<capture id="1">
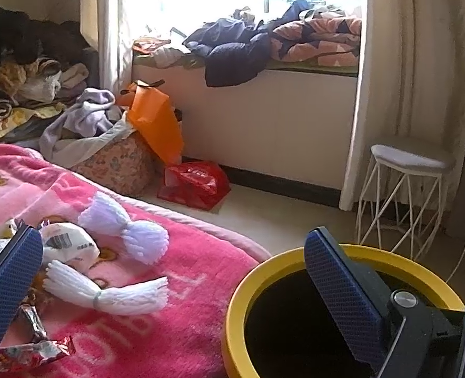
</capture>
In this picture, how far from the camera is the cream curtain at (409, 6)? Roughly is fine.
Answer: 102 cm, roughly.
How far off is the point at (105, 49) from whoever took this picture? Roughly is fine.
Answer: Its depth is about 172 cm.
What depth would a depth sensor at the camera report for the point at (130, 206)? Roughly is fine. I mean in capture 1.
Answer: 53 cm or so.
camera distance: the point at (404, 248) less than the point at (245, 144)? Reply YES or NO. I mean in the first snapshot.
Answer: YES
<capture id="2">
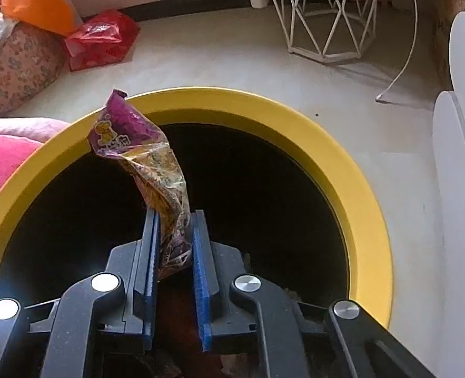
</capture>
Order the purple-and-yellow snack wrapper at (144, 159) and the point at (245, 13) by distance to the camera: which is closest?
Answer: It looks like the purple-and-yellow snack wrapper at (144, 159) is nearer.
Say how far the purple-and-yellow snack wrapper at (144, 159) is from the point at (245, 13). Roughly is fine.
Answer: They're about 135 cm apart.
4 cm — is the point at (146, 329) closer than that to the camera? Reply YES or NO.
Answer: NO
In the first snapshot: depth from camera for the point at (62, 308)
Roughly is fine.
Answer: Maybe 31 cm.
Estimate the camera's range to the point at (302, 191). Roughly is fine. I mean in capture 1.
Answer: Around 169 cm.
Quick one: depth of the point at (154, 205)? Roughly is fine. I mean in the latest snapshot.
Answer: It's roughly 12 cm from the lens.
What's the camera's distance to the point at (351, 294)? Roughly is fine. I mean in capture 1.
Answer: Close to 9 cm.
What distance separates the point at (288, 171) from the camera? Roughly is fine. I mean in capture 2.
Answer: Its depth is about 21 cm.
